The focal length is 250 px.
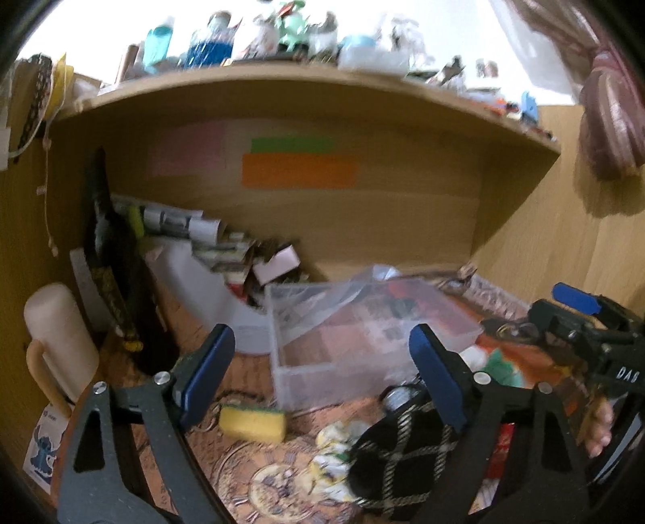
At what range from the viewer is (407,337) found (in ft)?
1.171

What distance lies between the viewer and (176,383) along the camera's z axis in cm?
6.7

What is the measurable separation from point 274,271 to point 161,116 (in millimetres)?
313

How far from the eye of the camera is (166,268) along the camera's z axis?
274 mm

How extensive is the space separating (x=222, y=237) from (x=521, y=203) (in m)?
0.562

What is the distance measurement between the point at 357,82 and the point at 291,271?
30.9 centimetres

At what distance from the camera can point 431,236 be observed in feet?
1.666

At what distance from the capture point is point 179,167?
36.6cm

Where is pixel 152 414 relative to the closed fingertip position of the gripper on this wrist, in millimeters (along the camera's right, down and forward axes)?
(-50, 11, -81)

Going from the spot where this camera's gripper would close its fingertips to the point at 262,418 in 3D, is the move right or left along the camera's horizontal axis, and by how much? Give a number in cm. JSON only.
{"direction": "left", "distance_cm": 5.5}

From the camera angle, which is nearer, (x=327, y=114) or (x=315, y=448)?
(x=315, y=448)

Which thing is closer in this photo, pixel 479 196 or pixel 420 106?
pixel 420 106

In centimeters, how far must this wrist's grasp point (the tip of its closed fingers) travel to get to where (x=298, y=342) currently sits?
22.7

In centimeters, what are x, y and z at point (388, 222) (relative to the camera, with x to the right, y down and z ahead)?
(13.2, -7.7, 48.0)

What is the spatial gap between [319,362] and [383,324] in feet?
0.452

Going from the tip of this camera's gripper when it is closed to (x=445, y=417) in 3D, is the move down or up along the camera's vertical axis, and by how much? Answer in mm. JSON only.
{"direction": "down", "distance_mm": 21}

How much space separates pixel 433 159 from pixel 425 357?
46.6cm

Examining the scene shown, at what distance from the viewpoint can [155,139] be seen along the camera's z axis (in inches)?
13.09

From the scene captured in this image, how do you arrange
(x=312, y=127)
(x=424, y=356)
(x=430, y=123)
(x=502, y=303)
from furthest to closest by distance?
(x=502, y=303), (x=312, y=127), (x=430, y=123), (x=424, y=356)

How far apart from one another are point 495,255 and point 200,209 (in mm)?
614

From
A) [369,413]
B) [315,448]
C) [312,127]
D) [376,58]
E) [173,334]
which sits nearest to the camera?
[376,58]

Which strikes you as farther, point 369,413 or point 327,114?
point 327,114

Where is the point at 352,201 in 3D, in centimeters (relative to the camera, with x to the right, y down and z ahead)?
(5.5, -11.1, 45.1)

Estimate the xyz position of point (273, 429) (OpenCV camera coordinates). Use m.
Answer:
(-0.043, 0.150, 0.178)

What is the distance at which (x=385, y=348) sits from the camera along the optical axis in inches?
13.16

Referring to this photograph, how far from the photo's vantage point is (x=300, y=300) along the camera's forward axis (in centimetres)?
35.8

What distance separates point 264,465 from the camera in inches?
6.39
